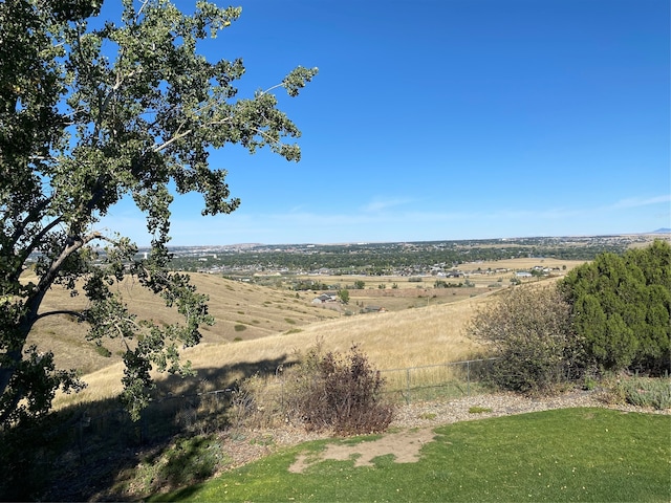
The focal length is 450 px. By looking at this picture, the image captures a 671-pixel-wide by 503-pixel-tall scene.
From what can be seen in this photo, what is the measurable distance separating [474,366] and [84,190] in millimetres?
19580

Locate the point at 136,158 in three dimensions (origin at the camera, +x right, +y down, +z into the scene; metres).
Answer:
(-4.72, -2.21, 10.61)

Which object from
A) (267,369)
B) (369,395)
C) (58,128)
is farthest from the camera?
(267,369)

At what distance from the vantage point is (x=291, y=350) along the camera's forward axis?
34719 mm

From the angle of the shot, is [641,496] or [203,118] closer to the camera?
[641,496]

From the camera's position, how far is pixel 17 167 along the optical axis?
8242mm

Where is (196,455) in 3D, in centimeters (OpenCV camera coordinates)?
(-413, 606, 1327)

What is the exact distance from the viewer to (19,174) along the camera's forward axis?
843cm

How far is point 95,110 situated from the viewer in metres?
9.66

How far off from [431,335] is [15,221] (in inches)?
1144

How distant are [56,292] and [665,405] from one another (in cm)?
7305

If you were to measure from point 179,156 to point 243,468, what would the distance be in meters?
8.80

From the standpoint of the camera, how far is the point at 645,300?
16.9 m

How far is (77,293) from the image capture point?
1206 centimetres

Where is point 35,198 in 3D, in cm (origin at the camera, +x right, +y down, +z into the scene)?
(-710, -125, 1055)

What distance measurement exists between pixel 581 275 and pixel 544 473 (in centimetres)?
1066

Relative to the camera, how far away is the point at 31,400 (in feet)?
32.4

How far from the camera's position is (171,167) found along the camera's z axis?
11477 mm

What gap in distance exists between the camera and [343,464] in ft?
38.1

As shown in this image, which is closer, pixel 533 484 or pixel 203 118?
pixel 533 484

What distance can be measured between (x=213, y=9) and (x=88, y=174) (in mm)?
5602

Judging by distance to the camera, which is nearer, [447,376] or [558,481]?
[558,481]

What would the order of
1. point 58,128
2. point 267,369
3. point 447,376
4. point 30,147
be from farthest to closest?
point 267,369 > point 447,376 > point 58,128 > point 30,147
